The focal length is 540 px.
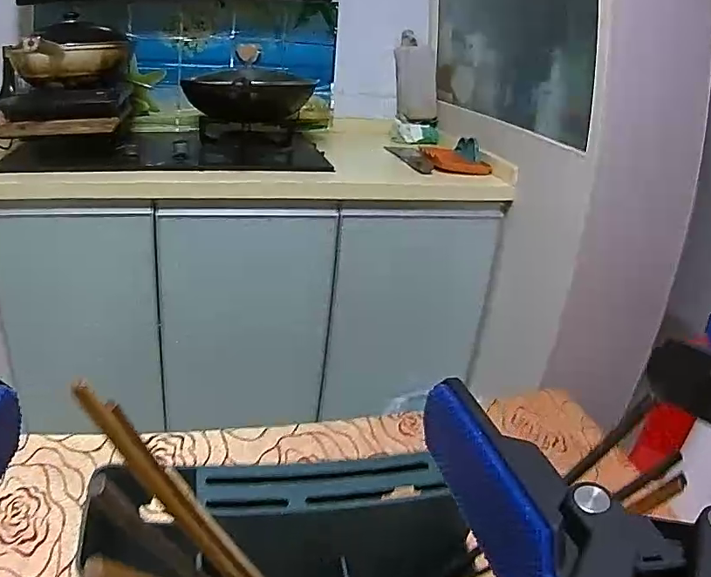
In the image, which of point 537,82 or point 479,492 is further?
point 537,82

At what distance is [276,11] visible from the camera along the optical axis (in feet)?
4.459

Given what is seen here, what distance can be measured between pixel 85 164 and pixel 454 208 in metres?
0.792

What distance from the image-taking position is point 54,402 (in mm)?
1122

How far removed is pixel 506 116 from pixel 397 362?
625 mm

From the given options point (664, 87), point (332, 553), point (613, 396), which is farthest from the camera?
point (613, 396)

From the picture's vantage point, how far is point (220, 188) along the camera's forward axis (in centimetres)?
99.2

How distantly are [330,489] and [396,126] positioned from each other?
55.39 inches

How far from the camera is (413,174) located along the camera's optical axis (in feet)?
3.787

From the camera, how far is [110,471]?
0.251 m

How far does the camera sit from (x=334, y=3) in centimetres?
139.0

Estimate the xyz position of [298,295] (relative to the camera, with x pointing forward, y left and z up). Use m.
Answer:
(1.134, 0.119, -0.014)

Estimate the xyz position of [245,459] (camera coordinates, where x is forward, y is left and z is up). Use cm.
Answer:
(49.1, 9.9, -16.6)

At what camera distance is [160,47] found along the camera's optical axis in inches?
51.83

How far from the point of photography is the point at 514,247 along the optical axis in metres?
1.156

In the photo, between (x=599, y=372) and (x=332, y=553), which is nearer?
(x=332, y=553)

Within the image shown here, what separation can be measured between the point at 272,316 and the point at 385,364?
308 mm

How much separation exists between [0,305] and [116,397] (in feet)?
1.136

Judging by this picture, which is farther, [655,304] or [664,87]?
[655,304]

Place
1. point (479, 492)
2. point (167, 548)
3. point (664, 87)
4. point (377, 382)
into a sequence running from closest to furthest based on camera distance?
point (479, 492)
point (167, 548)
point (664, 87)
point (377, 382)

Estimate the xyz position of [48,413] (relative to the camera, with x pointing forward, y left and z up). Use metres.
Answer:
(1.134, 0.728, -0.325)

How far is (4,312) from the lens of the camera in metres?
0.989

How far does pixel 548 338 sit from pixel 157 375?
846 millimetres
